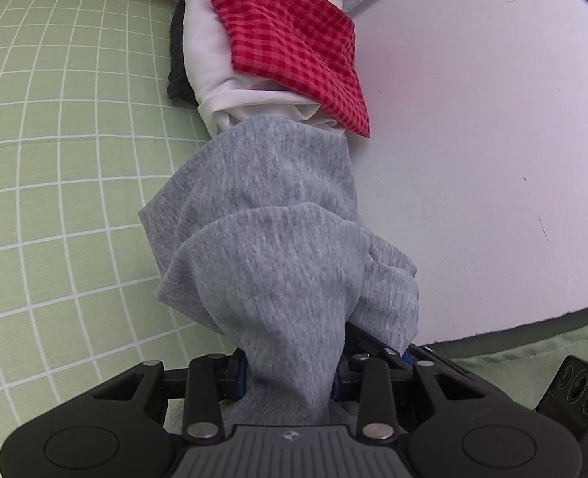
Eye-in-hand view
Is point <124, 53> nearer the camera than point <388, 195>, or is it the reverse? Point <124, 53>
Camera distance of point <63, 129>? 18.4 centimeters
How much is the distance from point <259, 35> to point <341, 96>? 12.6 centimeters
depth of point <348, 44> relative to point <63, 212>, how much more 19.2 centimeters
